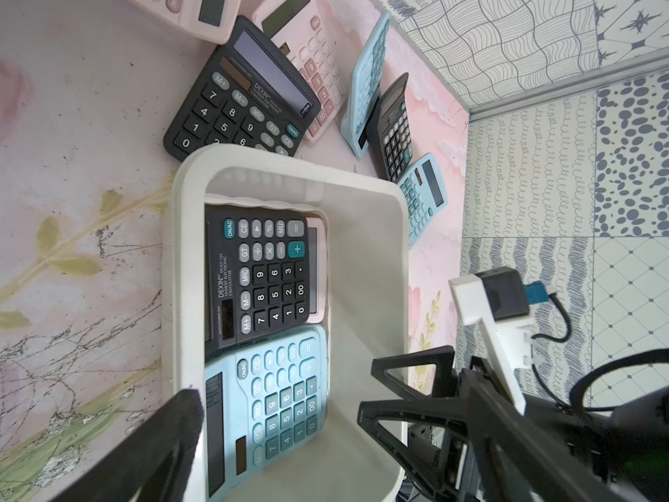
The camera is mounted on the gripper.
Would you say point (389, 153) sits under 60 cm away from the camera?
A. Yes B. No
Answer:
A
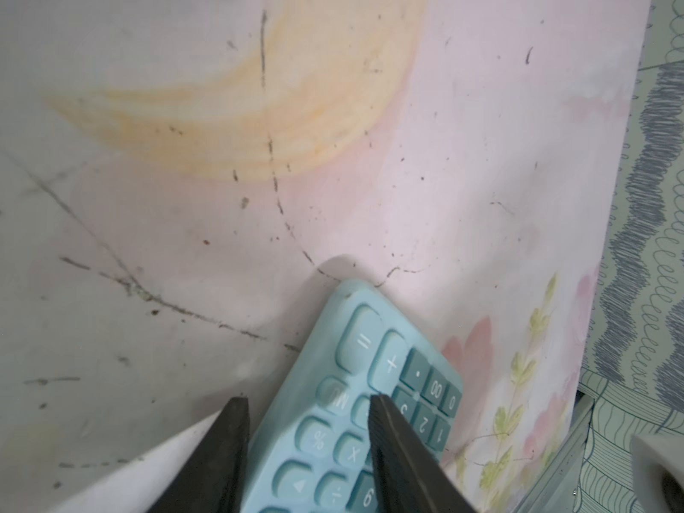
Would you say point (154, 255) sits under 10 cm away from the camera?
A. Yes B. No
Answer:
A
